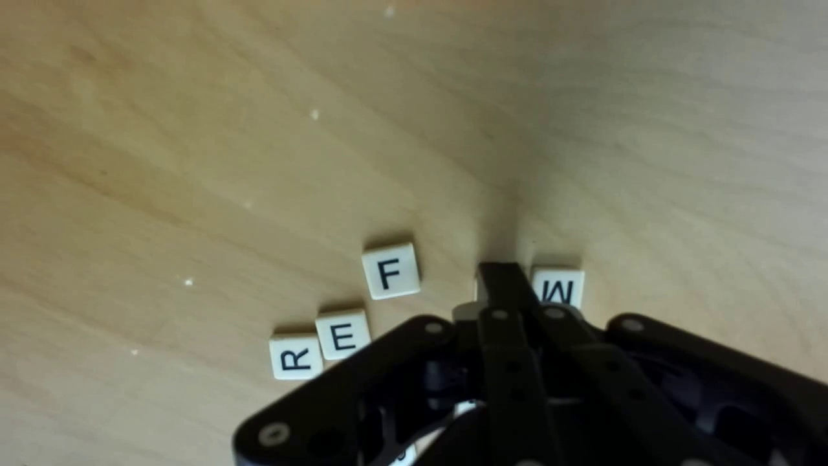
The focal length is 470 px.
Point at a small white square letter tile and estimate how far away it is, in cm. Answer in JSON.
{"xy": [294, 348], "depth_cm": 18.2}
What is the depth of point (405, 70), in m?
0.152
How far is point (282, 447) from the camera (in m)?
0.083
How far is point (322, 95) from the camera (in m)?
0.154
